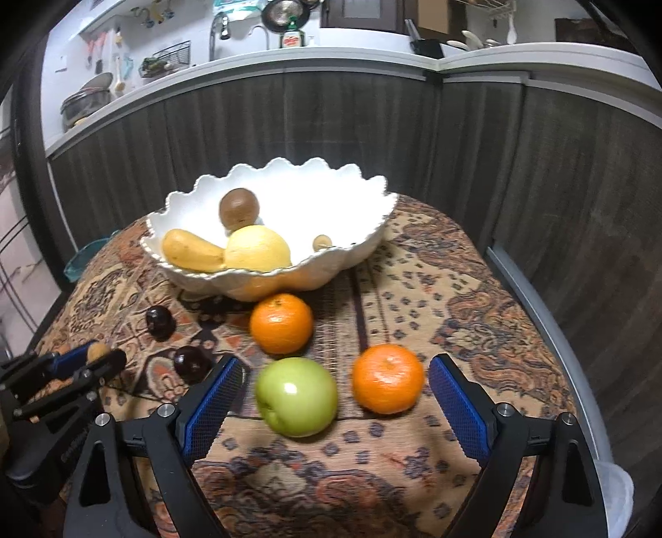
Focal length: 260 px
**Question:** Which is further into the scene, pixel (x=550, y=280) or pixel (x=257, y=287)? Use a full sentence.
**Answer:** As for pixel (x=550, y=280) and pixel (x=257, y=287), the farther away is pixel (x=550, y=280).

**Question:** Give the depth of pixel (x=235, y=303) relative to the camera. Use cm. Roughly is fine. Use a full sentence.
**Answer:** The distance from the camera to pixel (x=235, y=303) is 23 centimeters.

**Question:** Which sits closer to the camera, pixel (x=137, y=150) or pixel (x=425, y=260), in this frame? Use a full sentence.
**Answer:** Of pixel (x=137, y=150) and pixel (x=425, y=260), the camera is closer to pixel (x=425, y=260).

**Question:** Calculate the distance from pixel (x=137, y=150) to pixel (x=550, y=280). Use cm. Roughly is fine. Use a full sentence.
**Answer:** Taking depth into account, pixel (x=137, y=150) and pixel (x=550, y=280) are 115 centimeters apart.

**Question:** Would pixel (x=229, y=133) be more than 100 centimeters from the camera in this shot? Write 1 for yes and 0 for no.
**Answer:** 0

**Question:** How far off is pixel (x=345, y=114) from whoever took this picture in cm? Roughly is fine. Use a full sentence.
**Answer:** Measured from the camera, pixel (x=345, y=114) is 60 centimeters away.

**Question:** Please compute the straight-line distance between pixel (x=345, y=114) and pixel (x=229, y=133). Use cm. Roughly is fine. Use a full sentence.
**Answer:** The real-world distance between pixel (x=345, y=114) and pixel (x=229, y=133) is approximately 34 centimeters.

